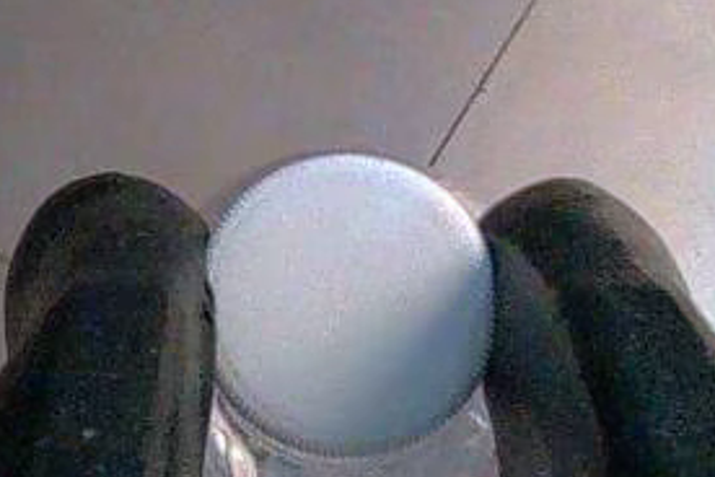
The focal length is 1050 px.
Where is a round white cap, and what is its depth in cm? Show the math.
Pixel: (351, 307)
Opposite edges: (351, 154), (351, 454)
Size in pixels = 454 - 154 = 300 px
Actual size: about 2.8 cm
Distance = focal length * actual size / size in pixels = 1050 * 2.8 / 300 = 9.8 cm
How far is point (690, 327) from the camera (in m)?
0.072
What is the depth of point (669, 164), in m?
0.645
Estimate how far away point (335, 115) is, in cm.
64.5
